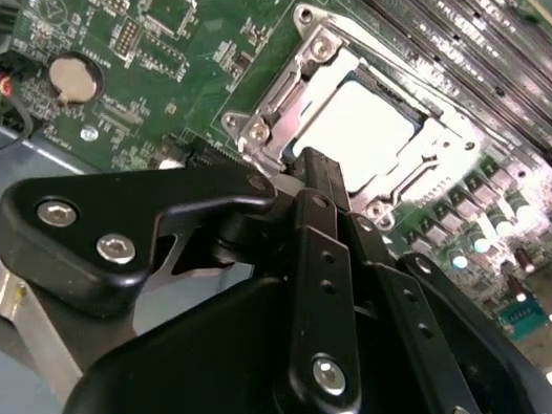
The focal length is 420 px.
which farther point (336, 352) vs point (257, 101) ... Point (257, 101)
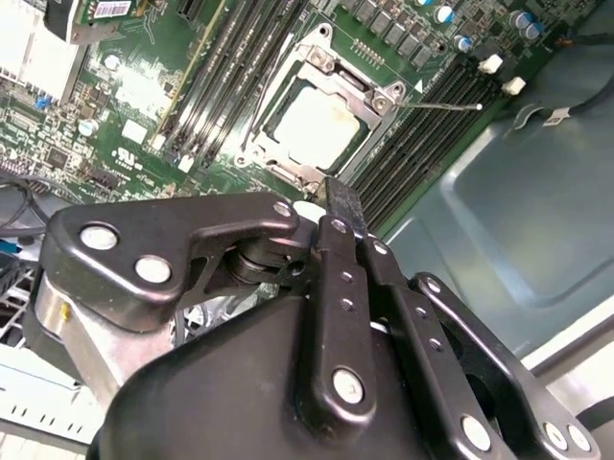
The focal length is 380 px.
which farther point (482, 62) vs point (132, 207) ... Point (482, 62)
